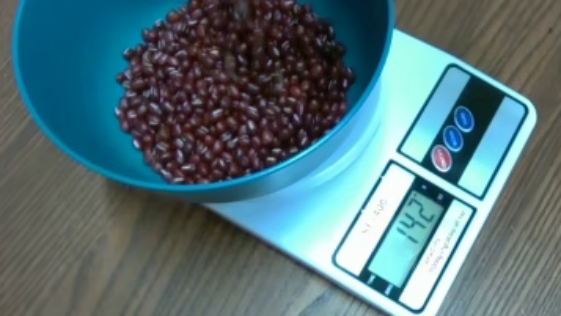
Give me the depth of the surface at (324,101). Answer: 27.0 centimeters
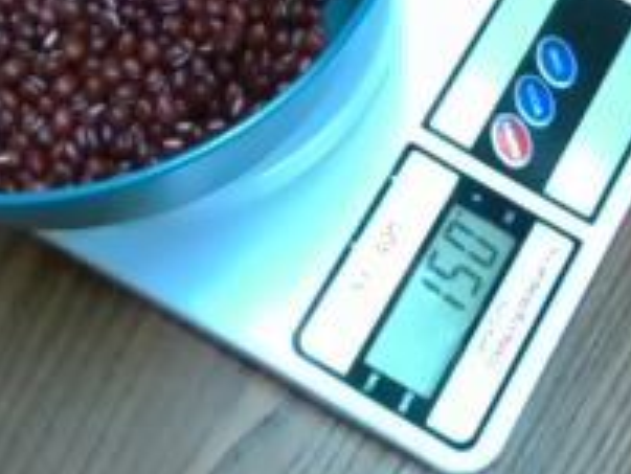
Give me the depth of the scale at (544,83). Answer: 29.3 centimeters
